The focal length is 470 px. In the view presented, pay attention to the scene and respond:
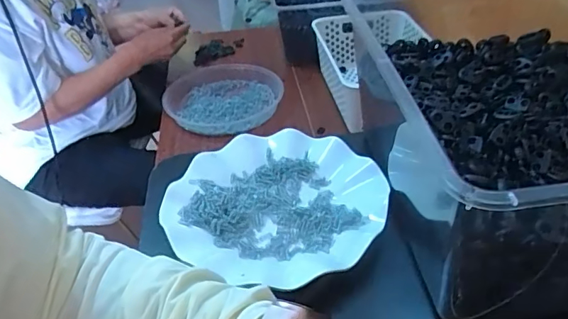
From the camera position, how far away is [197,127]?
35.80 inches

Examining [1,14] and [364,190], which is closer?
[364,190]

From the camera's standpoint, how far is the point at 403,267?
14.50 inches

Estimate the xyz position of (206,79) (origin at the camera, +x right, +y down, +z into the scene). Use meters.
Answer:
(-0.172, -0.177, 1.059)

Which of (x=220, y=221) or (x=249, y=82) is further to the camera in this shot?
(x=249, y=82)

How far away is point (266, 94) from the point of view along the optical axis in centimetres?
100.2

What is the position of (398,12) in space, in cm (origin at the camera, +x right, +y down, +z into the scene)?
(24.8, -31.7, 100.9)

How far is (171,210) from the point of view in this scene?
1.314ft

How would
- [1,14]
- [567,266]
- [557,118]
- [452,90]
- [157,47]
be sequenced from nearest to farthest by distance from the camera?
[567,266], [557,118], [452,90], [1,14], [157,47]

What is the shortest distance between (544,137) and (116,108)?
97.4 cm

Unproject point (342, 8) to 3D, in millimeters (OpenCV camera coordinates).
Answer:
(127, -325, 1015)

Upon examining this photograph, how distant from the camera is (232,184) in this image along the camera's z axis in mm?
441

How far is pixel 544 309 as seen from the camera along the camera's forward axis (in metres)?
0.307

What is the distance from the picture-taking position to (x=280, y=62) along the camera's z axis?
112.6 cm

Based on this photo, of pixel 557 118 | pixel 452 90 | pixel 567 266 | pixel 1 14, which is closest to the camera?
pixel 567 266

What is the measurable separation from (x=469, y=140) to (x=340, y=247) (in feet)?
0.416

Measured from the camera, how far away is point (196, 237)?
0.385m

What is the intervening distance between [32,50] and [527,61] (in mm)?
825

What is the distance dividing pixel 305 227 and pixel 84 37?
816 millimetres

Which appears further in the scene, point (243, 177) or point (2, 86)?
point (2, 86)

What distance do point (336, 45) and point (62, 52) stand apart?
577mm

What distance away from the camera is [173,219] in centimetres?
39.3

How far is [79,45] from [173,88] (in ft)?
0.674
